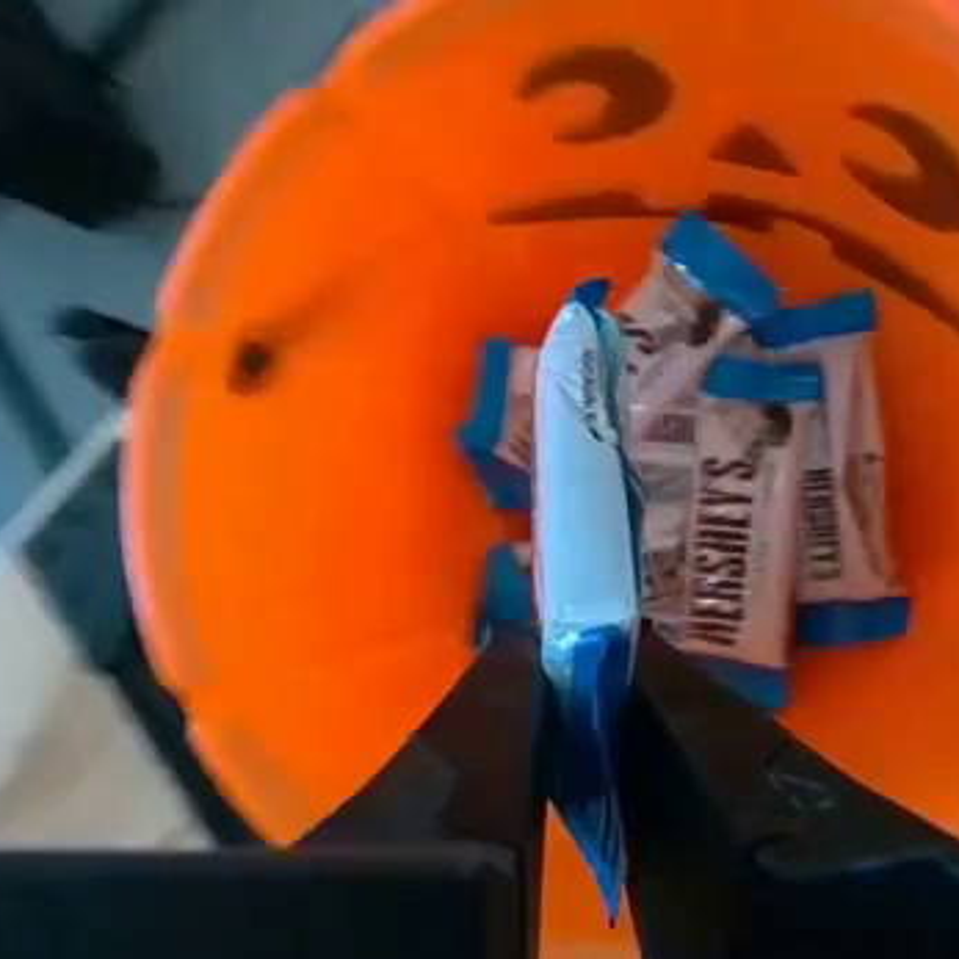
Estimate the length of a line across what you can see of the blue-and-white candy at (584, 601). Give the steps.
Physical size ≈ 1.1 cm
Opposite edges: (537, 601), (639, 601)
Size in pixels = 639 - 537 = 102 px
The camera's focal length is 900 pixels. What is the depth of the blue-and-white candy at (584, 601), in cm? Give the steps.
Distance from the camera = focal length * physical size / size in pixels = 900 * 1.1 / 102 = 9.7 cm
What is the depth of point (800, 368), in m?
0.238
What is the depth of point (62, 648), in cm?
35.0
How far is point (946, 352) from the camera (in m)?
0.204
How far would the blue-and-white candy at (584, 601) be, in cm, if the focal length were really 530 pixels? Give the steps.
Distance from the camera = focal length * physical size / size in pixels = 530 * 1.1 / 102 = 5.7 cm
